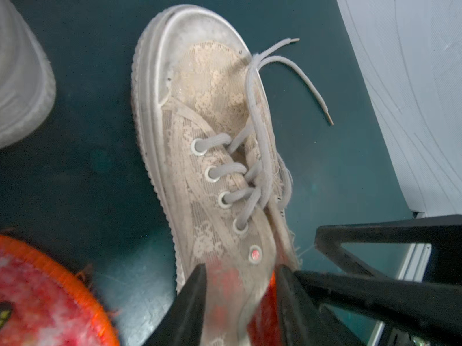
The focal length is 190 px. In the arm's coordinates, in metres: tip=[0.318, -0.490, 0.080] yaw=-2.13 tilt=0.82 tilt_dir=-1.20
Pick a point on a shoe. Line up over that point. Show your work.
Shoe: pixel (225, 240)
Going straight down, the gripper lands at: (244, 279)
Error right in the picture: about -0.010 m
Error up in the picture: about 0.018 m
Picture right, in the arm's axes = (cos(yaw), sin(yaw)) = (cos(-2.13), sin(-2.13)) = (-0.531, -0.848)
Picture up, in the arm's axes = (-sin(yaw), cos(yaw)) = (0.848, -0.531)
Move = error right * picture right + error up * picture up = -0.010 * (-0.531, -0.848) + 0.018 * (0.848, -0.531) = (0.021, -0.001) m
Goal = tip + move = (0.318, -0.490) + (0.021, -0.001) = (0.339, -0.491) m
Length of the move = sqrt(0.021^2 + (-0.001)^2) = 0.021 m
Already lined up (within 0.02 m)? 0.021 >= 0.02, so no
